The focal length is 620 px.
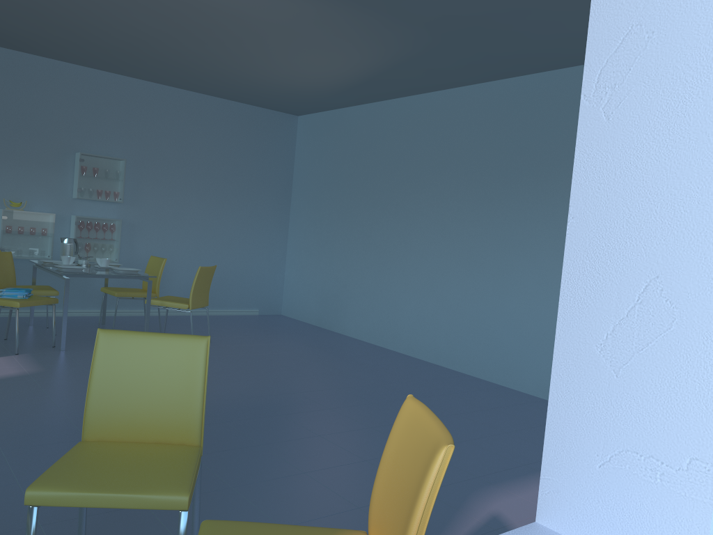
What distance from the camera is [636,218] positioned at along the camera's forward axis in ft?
2.29

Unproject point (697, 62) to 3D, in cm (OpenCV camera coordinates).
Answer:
(36, -22, 65)

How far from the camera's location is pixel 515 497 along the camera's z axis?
8.76 feet

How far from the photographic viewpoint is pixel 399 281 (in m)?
5.95

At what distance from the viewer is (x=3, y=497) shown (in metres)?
2.24

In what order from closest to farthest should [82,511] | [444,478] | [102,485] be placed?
[102,485]
[82,511]
[444,478]

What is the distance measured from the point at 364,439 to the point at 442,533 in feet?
3.37

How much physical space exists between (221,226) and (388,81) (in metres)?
2.71

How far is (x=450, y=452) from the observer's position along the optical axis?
1101mm

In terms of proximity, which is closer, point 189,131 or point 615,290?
point 615,290

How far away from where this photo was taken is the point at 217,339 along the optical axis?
5717 mm

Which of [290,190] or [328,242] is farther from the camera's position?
[290,190]

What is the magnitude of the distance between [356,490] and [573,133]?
3226 mm

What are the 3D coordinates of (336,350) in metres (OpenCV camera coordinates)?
(-0.18, 0.77, 5.70)

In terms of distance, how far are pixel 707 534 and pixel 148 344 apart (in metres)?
1.65

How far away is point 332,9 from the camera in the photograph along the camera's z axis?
13.0 ft

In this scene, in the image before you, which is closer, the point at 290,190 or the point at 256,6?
the point at 256,6

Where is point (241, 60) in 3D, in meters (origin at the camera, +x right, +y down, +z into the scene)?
(-1.00, -1.80, 5.38)

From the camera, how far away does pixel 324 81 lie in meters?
5.84

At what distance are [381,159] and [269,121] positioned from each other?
1.89 m

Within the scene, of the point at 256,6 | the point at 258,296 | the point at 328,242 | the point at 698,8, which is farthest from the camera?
the point at 258,296

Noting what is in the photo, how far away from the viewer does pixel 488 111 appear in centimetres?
529

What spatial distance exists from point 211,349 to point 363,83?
2798 millimetres
